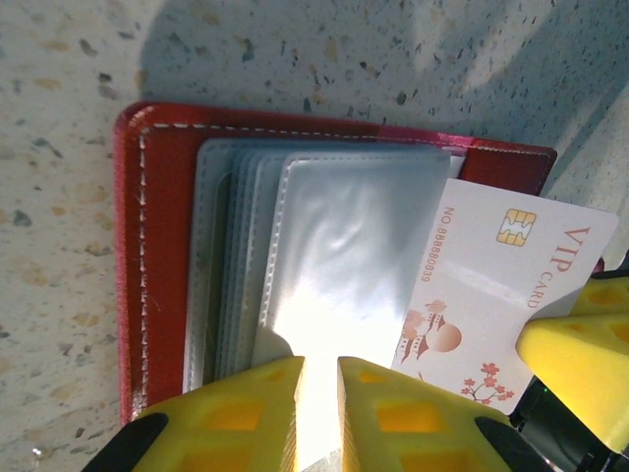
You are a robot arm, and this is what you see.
Between pixel (371, 173) and pixel (489, 65), the greater distance from the camera belongs to pixel (489, 65).
Going straight from pixel (132, 333) to pixel (279, 268) covers 3 cm.
Looking through the camera, pixel (187, 227) is about 6 cm away.
The distance between the lens and pixel (187, 330) is 7 cm.
